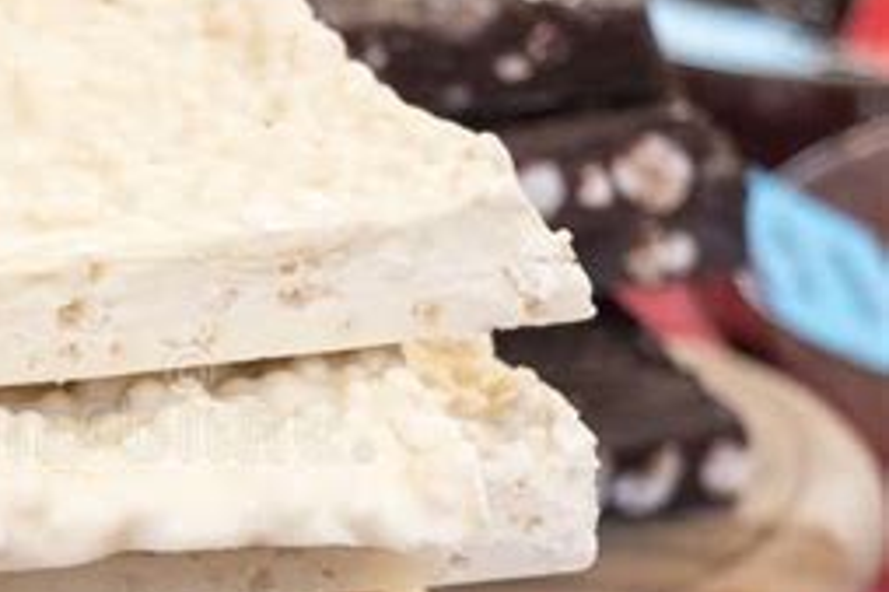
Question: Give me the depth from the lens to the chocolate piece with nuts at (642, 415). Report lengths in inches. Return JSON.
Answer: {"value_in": 41.3}

